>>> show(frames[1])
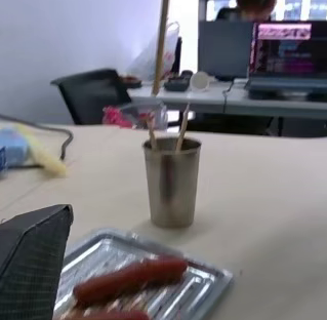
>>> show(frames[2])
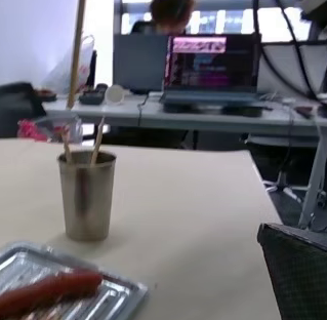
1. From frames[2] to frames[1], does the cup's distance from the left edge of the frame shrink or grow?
grow
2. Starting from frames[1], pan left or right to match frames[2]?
right
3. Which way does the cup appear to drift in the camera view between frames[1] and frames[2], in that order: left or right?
left
